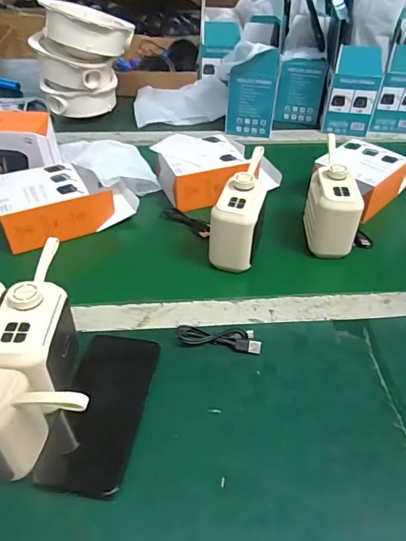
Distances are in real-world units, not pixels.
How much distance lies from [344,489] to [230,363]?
0.501ft

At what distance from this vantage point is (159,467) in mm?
362

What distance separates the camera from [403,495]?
345mm

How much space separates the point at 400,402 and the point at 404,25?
0.697 meters

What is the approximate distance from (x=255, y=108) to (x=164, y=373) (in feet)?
1.821

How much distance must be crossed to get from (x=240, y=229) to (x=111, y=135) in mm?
425

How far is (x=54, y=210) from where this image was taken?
562 mm

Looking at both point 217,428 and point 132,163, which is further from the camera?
point 132,163

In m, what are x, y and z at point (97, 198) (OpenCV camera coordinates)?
(-0.141, -0.096, 0.592)

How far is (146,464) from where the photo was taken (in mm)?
364

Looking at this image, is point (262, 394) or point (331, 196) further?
point (331, 196)

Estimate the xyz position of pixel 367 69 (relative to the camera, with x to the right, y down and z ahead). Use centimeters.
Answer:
(29.1, -35.5, 77.7)

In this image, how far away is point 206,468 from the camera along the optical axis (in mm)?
361

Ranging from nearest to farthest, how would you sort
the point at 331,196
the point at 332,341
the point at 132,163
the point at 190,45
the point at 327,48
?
the point at 332,341
the point at 331,196
the point at 132,163
the point at 327,48
the point at 190,45

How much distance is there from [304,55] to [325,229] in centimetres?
43.0

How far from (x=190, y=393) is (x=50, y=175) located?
365mm

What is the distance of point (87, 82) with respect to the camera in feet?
2.587

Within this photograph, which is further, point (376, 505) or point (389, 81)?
point (389, 81)

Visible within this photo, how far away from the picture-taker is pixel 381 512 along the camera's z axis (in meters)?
0.332

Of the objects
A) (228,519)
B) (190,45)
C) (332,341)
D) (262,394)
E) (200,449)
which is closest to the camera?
(228,519)

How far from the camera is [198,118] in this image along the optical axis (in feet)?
2.848

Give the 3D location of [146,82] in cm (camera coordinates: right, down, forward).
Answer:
(-11.8, -39.2, 92.6)

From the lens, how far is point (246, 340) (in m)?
0.462
